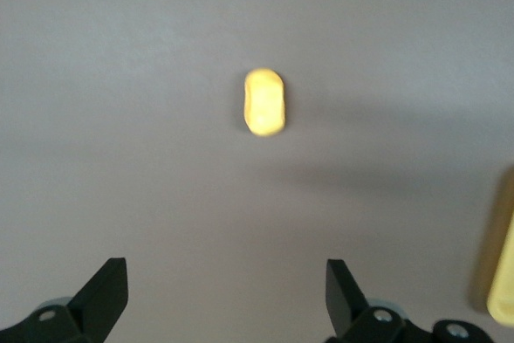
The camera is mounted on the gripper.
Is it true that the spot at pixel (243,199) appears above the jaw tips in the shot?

yes

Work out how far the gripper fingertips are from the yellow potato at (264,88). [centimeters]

30.9cm

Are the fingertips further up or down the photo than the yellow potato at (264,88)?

down

